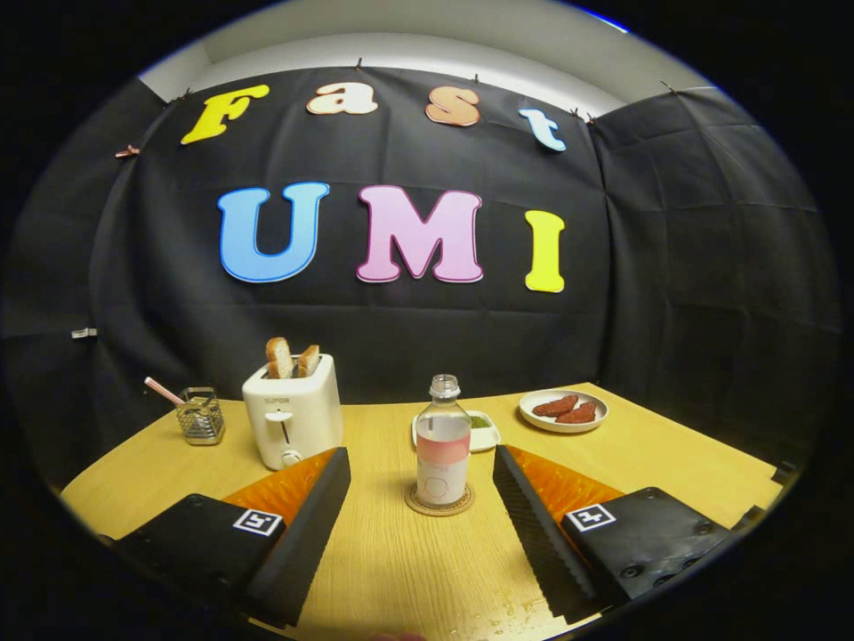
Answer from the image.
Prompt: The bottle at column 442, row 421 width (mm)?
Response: about 55 mm

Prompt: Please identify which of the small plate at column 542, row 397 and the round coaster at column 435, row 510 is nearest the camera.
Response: the round coaster

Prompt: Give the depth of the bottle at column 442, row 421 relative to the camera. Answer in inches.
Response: about 11.0 in

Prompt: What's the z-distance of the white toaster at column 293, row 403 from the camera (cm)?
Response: about 33.8 cm

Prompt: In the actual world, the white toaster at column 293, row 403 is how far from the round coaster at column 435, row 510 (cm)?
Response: about 23.8 cm

